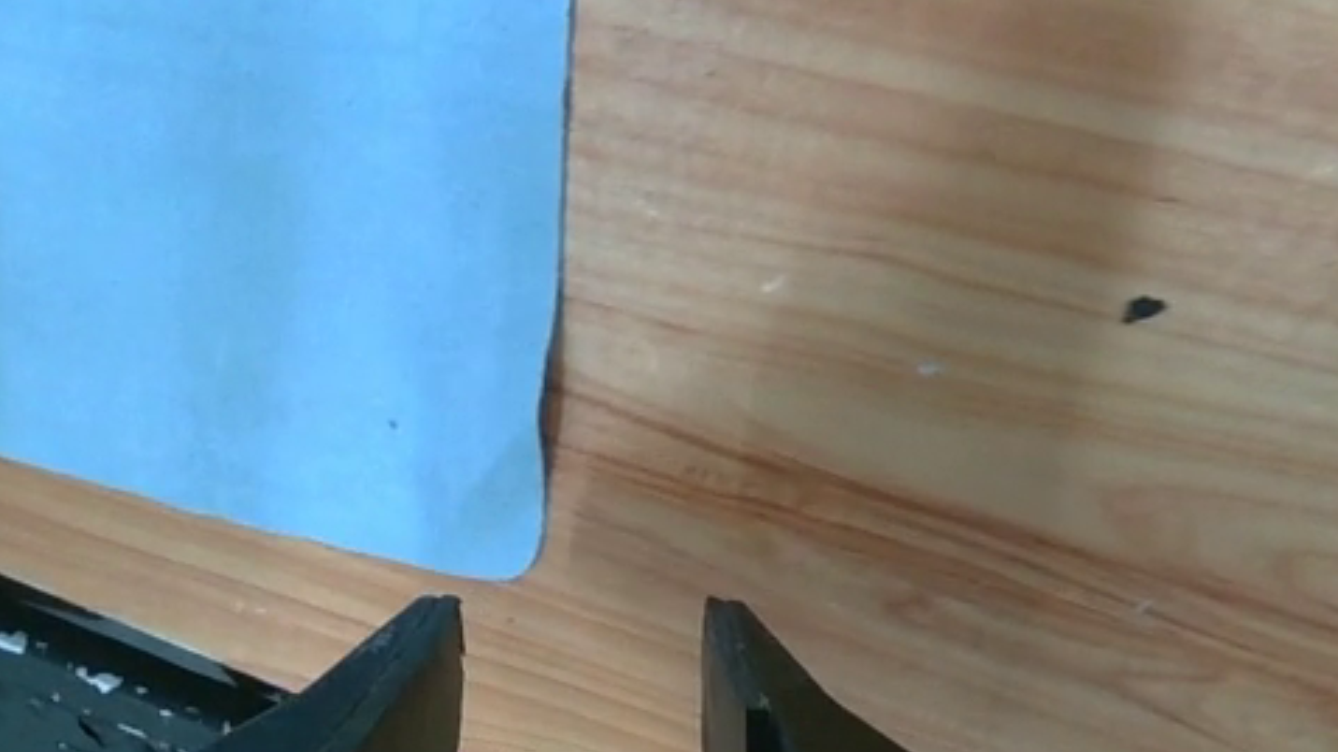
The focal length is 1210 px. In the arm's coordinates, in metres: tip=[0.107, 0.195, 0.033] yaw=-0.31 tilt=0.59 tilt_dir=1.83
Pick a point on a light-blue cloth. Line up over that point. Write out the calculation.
Light-blue cloth: pixel (152, 43)
Going straight down, the gripper lands at: (636, 560)
Error right in the image ≈ -0.069 m
Error up in the image ≈ 0.067 m
Image right, in the arm's axes = (cos(yaw), sin(yaw)) = (cos(-0.31), sin(-0.31)) = (0.952, -0.305)
Image up, in the arm's axes = (-sin(yaw), cos(yaw)) = (0.305, 0.952)
Move = error right · image right + error up · image up = -0.069 · (0.952, -0.305) + 0.067 · (0.305, 0.952) = (-0.045, 0.085) m
Goal = tip + move = (0.107, 0.195) + (-0.045, 0.085) = (0.062, 0.280) m
Distance to move = √((-0.045)² + 0.085²) = 0.096 m
Already lined up (within 0.02 m)? 0.096 ≥ 0.02, so no
